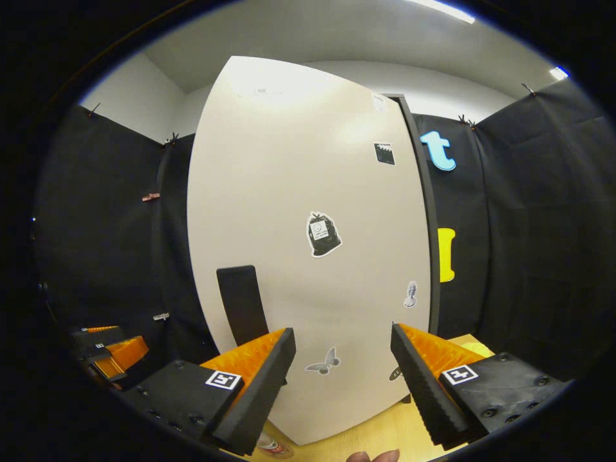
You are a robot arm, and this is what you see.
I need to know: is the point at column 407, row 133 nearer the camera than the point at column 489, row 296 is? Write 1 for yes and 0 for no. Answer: 1
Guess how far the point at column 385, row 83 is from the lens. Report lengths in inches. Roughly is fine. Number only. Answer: 39
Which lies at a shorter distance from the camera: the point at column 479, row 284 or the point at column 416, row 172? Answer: point at column 416, row 172
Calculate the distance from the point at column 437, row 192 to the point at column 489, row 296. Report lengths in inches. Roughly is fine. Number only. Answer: 31
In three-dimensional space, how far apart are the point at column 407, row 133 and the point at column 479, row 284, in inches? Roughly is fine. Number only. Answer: 44
